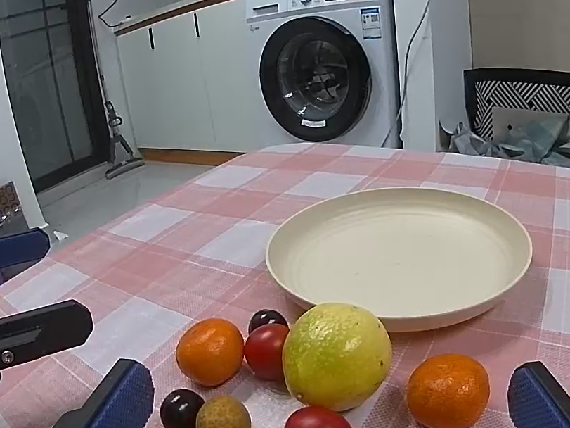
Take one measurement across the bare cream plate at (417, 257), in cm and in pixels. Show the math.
True size ~ 20.3 cm
Opposite edges: (266, 259), (530, 259)
Apparent size = 530 - 266 = 264 px
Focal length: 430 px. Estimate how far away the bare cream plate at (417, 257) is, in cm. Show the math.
Depth = focal length * true size / apparent size = 430 * 20.3 / 264 = 33.1 cm
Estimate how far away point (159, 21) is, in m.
2.131
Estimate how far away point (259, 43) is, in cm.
169.6
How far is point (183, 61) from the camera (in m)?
2.146
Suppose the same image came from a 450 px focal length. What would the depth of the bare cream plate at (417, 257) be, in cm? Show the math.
Depth = focal length * true size / apparent size = 450 * 20.3 / 264 = 34.6 cm
